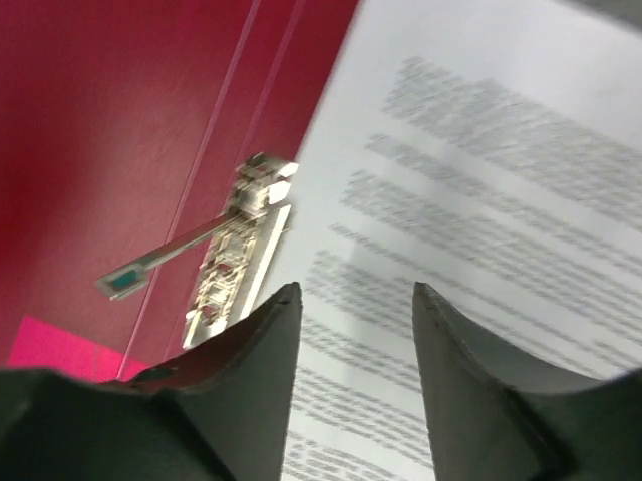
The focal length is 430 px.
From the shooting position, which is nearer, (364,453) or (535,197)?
(535,197)

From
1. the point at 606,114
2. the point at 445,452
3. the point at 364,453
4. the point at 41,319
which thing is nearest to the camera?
the point at 445,452

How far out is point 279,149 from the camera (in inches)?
7.78

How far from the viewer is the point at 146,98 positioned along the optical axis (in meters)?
0.208

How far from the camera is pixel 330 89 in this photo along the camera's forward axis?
0.625ft

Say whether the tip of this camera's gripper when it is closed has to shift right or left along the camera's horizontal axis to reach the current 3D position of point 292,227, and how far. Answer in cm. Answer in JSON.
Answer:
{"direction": "left", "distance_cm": 2.5}

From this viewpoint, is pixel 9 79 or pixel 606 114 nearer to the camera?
pixel 606 114

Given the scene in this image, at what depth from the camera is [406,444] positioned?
19.7 cm

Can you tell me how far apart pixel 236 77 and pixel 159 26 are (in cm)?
4.3

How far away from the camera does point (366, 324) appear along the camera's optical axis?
196mm

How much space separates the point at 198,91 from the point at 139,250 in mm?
80

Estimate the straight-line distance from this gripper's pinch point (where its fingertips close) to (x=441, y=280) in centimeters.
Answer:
5.7

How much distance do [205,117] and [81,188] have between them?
7.1cm

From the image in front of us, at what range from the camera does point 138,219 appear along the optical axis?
0.702 feet

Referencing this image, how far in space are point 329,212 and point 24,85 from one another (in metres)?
0.159

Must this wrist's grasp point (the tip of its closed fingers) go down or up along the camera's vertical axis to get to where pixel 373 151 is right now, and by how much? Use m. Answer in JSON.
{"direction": "up", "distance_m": 0.057}

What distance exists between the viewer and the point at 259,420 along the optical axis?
9.0 centimetres

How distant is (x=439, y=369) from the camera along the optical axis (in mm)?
99

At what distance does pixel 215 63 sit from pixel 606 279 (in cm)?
19.7

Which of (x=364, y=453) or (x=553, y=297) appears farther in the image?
(x=364, y=453)

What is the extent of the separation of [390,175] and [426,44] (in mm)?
58

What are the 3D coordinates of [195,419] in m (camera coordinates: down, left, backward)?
(0.023, 0.016, -0.057)

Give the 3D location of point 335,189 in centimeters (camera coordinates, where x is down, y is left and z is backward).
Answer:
(-2.2, -0.7, -19.3)

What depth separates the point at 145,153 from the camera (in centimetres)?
21.0

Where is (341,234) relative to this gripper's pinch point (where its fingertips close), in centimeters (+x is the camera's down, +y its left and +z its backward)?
(-2.0, 0.3, -4.5)

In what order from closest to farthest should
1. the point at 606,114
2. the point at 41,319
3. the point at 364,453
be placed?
the point at 606,114 → the point at 364,453 → the point at 41,319

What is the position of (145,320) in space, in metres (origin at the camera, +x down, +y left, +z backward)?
(0.039, 0.084, -0.218)
